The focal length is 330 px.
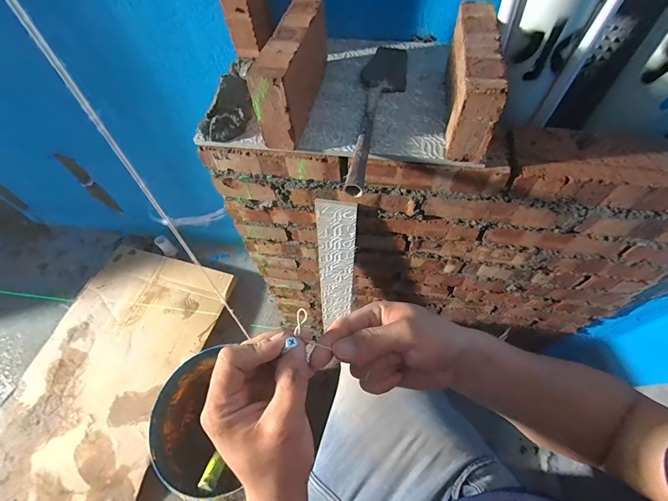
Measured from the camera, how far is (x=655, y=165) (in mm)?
447

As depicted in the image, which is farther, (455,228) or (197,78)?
(197,78)

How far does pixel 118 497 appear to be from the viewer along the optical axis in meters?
0.95

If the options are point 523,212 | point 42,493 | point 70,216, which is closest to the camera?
point 523,212

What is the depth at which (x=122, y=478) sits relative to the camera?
3.166 ft

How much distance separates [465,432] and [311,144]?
0.52 m

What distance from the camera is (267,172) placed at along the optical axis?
514 millimetres

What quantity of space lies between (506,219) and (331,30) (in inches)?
18.15

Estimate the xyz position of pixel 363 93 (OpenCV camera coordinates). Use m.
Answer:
(0.046, -0.245, 0.515)

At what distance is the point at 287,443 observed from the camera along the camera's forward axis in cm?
22.9

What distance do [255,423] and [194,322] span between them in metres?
1.04

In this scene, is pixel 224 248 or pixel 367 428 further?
pixel 224 248

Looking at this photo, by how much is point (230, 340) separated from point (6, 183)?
1072mm

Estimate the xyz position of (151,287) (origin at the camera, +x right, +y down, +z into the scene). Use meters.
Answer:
(-0.671, 0.137, 1.248)

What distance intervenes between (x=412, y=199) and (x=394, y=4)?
1.147ft

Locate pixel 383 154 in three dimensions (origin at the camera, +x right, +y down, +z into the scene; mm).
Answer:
(69, -132, 455)

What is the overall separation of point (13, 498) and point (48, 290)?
82.0 centimetres

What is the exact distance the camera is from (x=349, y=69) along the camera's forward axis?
557 mm

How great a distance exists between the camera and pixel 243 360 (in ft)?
0.80

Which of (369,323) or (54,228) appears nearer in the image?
(369,323)

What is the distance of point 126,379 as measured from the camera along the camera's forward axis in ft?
3.58

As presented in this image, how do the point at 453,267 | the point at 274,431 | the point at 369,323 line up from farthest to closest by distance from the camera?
1. the point at 453,267
2. the point at 369,323
3. the point at 274,431

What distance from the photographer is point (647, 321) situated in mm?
729
